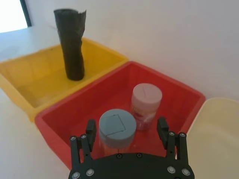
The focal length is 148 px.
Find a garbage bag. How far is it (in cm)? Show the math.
Position in the image: (73, 44)
Opposite edges: (70, 9), (70, 79)
Span in pixels = 79 - 9 = 70 px
True span ≈ 16.2 cm
Distance from the camera = focal length * true span / span in pixels = 148 * 16.2 / 70 = 34.3 cm
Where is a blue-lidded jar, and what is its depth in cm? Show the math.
Position in the image: (116, 128)
Opposite edges: (99, 133), (135, 130)
Span in pixels = sqrt((135 - 99)^2 + (133 - 130)^2) = 36 px
True span ≈ 4.7 cm
Distance from the camera = focal length * true span / span in pixels = 148 * 4.7 / 36 = 19.3 cm
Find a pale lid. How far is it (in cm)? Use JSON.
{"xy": [146, 97], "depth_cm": 23.9}
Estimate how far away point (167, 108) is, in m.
0.33
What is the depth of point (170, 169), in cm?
9.9
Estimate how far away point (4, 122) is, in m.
0.27
